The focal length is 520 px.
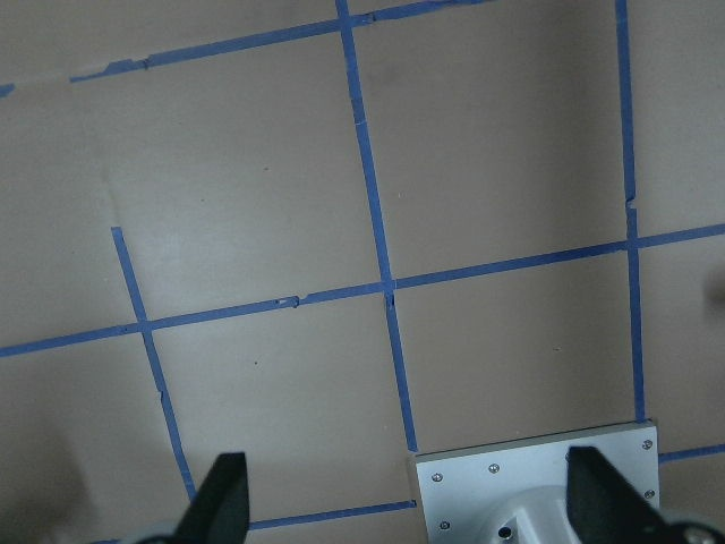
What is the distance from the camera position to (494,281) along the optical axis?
0.52m

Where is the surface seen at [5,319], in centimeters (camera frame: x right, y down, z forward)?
(-36.5, 5.1, 52.2)

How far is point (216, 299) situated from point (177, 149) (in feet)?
0.48

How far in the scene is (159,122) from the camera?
47.6 cm

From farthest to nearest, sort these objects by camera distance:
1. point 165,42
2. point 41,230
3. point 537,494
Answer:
point 537,494
point 41,230
point 165,42

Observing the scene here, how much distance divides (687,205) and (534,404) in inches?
9.67

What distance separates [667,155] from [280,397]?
1.459 feet

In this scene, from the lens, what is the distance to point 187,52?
461 millimetres

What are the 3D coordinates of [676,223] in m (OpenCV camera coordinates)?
(0.295, -0.043, 0.502)

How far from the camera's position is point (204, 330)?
0.53 metres

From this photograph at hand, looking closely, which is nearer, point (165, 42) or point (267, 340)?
point (165, 42)

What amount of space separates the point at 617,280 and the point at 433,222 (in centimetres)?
19.3

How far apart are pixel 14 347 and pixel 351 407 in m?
0.35

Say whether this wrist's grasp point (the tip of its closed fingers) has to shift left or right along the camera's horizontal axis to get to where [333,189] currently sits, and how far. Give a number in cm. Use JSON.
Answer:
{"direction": "left", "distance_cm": 4.4}

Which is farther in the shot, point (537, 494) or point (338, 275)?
point (537, 494)

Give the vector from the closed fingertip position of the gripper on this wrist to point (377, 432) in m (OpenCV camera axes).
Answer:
(-0.002, 0.114, 0.397)

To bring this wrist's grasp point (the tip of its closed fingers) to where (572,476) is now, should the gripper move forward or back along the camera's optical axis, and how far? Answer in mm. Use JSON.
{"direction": "back", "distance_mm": 18}

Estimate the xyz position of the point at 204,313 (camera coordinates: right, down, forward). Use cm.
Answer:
(-16.4, 4.5, 52.2)

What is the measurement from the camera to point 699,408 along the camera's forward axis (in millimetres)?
551

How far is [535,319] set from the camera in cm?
52.5

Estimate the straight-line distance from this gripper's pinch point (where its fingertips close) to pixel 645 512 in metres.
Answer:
0.07

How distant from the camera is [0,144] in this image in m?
0.48

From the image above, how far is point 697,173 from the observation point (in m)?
0.49

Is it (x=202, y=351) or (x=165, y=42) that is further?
(x=202, y=351)

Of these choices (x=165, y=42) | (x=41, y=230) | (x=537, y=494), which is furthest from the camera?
(x=537, y=494)

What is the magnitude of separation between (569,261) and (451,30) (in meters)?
0.24

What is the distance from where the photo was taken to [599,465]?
0.13 metres
